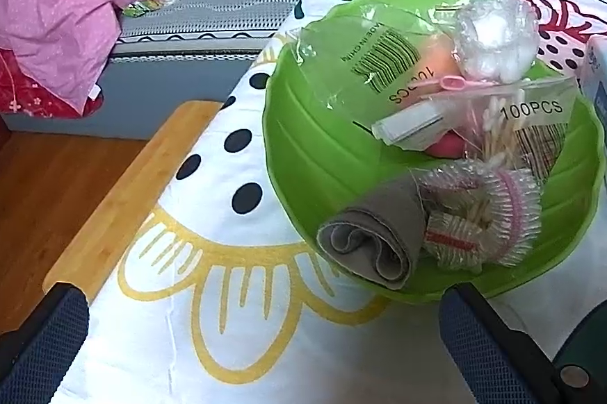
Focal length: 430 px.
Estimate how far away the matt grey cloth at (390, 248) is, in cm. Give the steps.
True span ≈ 3.1 cm
Edge pixels: (358, 200), (409, 276)
Span in pixels = √((409 − 358)² + (276 − 200)²) = 92 px
Depth = focal length × true span / span in pixels = 430 × 3.1 / 92 = 14.5 cm
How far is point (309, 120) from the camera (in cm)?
22.1
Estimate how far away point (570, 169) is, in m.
0.17
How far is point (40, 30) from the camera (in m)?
1.15
